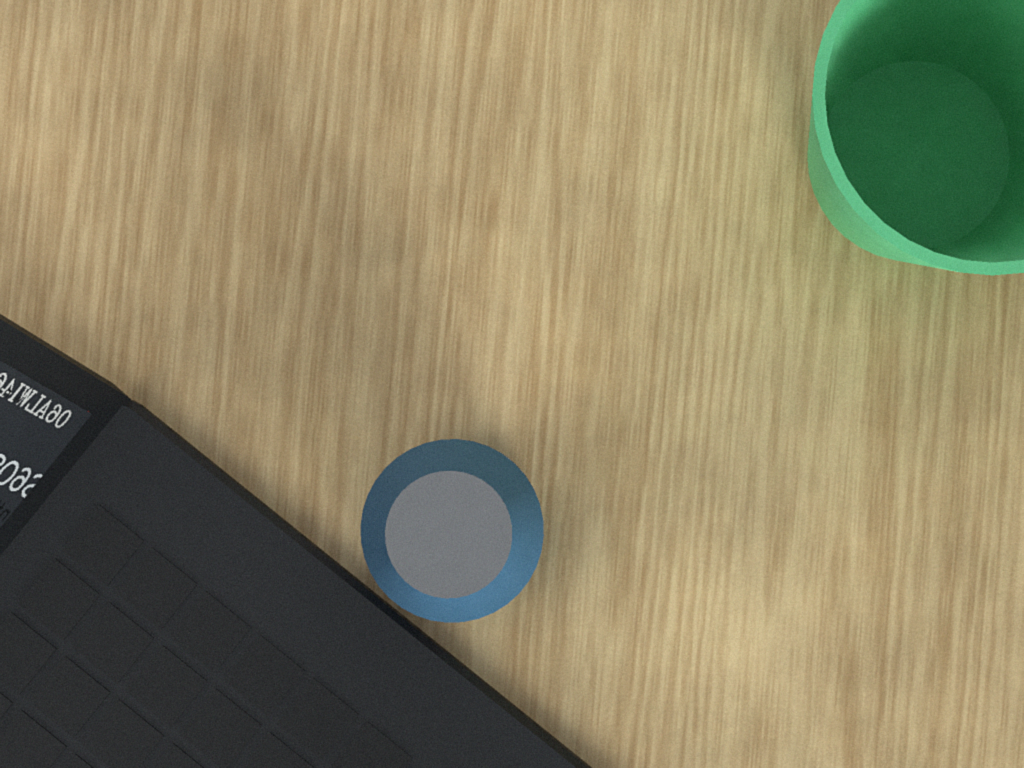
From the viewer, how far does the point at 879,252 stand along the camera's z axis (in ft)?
2.038

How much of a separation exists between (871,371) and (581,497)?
0.089 metres

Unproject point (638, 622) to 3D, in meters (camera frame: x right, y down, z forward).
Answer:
(0.035, 0.067, 0.650)

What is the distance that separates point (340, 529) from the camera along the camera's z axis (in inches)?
25.61

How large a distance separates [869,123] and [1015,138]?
40mm

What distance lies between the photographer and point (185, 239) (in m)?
0.653

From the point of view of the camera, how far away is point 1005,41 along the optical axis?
614 millimetres

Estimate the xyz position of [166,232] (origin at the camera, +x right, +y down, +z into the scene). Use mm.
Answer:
(-97, -43, 653)

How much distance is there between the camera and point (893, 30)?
0.616m

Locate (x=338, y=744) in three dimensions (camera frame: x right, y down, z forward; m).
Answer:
(-0.048, 0.099, 0.636)

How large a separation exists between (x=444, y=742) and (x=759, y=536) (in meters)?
0.105

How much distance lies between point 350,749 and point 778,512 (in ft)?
0.446

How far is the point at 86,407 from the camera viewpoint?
62.8 cm

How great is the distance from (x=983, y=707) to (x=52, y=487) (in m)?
0.266

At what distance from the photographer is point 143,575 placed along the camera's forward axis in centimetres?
63.7

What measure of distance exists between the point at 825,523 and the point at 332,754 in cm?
15.2

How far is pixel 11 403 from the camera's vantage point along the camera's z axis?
23.71 inches

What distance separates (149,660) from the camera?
0.637 metres
